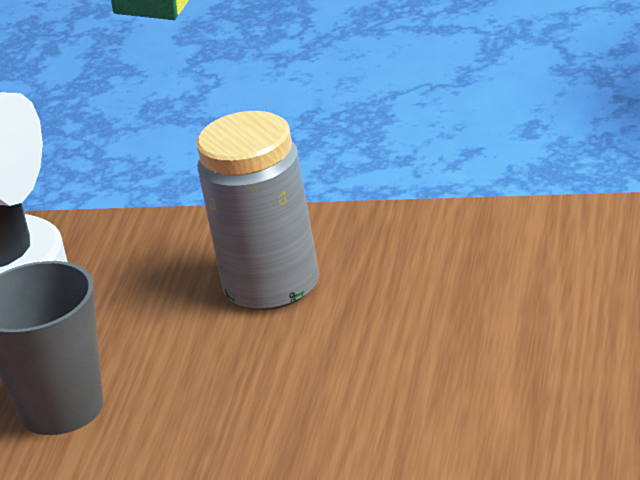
measured depth of the cup at (53, 352) - 1.37 m
nearest pick (the surface at (630, 4), the surface at (602, 459)) - the surface at (602, 459)
the jar at (257, 210) observed depth - 1.45 m
camera range to the surface at (284, 147) - 1.45 m
real distance the jar at (257, 210) to the surface at (63, 365) - 0.17 m
the surface at (63, 365) camera depth - 1.38 m
